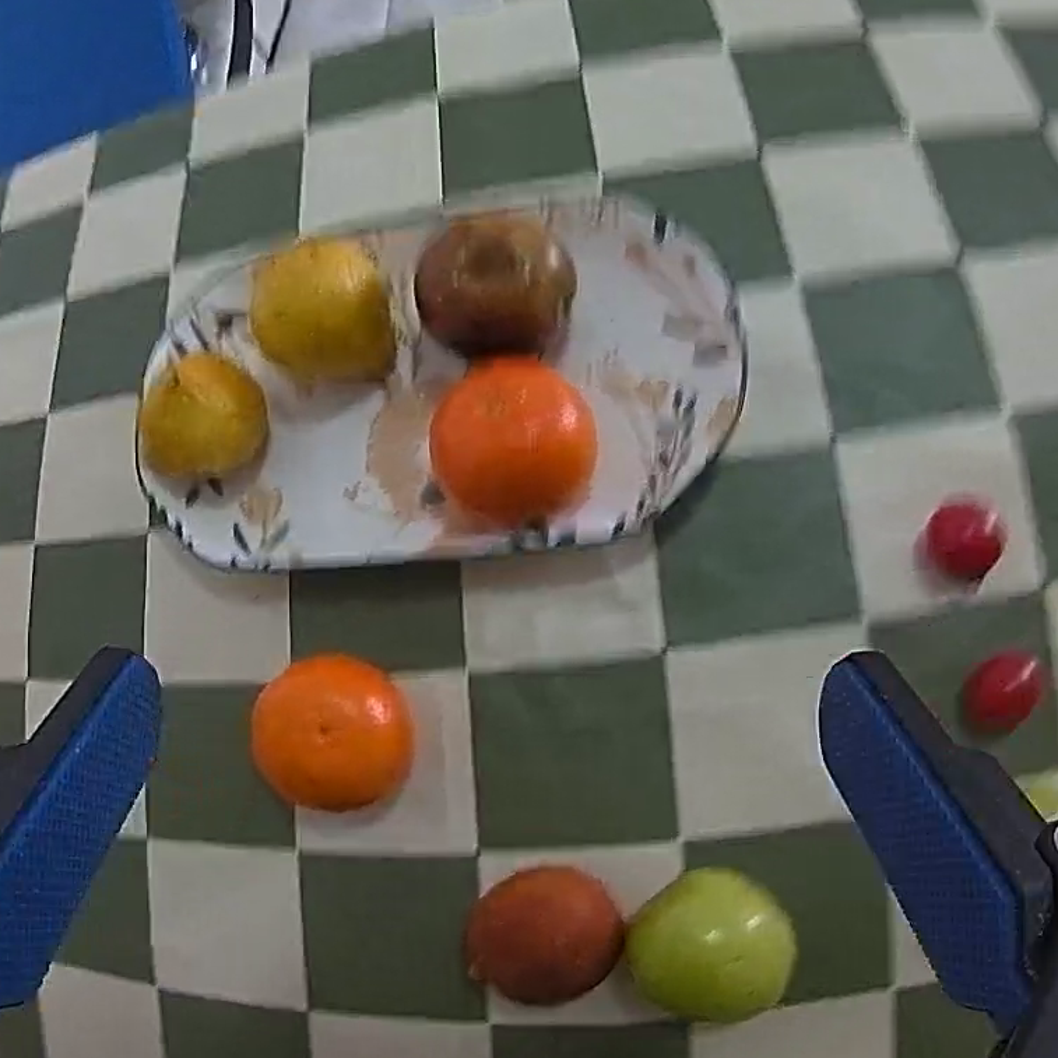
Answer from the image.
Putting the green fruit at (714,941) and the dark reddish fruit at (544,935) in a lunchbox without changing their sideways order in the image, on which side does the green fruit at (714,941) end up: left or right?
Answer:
Right
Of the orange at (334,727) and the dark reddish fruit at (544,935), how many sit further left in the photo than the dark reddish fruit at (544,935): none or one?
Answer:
One
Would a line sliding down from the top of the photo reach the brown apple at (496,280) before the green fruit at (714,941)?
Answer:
Yes
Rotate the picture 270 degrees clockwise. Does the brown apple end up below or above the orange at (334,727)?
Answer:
Above
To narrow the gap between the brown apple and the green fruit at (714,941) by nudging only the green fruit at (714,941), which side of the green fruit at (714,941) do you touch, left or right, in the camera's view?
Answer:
Right
